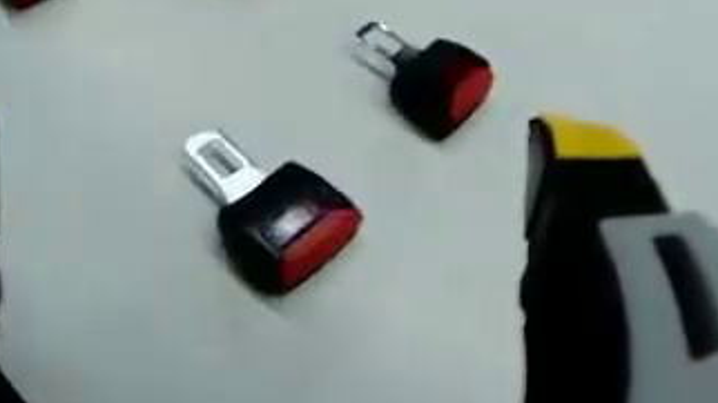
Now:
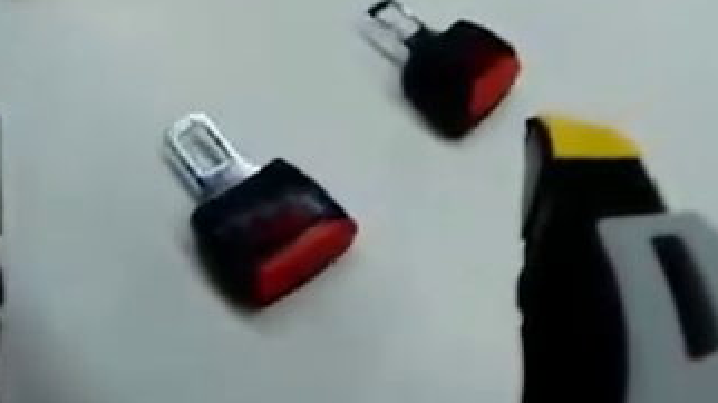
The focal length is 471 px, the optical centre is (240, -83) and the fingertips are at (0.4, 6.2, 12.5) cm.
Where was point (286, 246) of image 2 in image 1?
[303, 234]
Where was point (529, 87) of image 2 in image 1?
[502, 96]
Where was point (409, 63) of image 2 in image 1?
[395, 77]
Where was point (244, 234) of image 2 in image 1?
[265, 227]
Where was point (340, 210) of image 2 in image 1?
[347, 201]
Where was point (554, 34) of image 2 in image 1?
[522, 49]
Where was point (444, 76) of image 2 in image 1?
[428, 88]
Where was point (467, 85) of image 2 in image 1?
[448, 95]
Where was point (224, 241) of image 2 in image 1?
[247, 236]
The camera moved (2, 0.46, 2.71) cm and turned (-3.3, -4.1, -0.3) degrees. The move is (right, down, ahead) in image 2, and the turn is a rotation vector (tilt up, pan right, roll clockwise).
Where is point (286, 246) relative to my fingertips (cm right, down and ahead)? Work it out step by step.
Same point in image 1: (303, 234)
Lens distortion: too large to triangulate
Estimated depth ≈ 13.2 cm
Right of the camera ≈ 1.6 cm
Down from the camera ≈ 11.3 cm
Offset = (right, down, depth) - fingertips = (1.6, 11.3, 13.2) - (0.4, 6.2, 12.5) = (1.2, 5.1, 0.7) cm
Between the fingers? no
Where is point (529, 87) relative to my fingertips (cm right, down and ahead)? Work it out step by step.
Same point in image 1: (502, 96)
Lens distortion: too large to triangulate
Estimated depth ≈ 21.0 cm
Right of the camera ≈ 15.7 cm
Down from the camera ≈ 9.3 cm
Offset = (right, down, depth) - fingertips = (15.7, 9.3, 21.0) - (0.4, 6.2, 12.5) = (15.3, 3.1, 8.5) cm
Between the fingers? no
